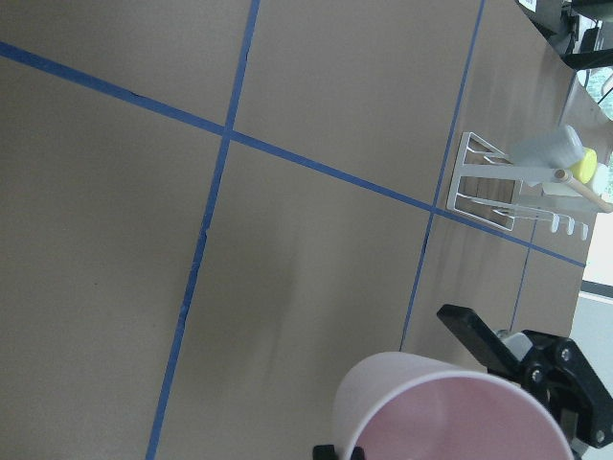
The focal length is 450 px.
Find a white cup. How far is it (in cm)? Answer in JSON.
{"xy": [403, 387], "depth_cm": 19.8}
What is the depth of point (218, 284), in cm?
47.6
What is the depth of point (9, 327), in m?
0.355
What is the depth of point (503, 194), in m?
0.863
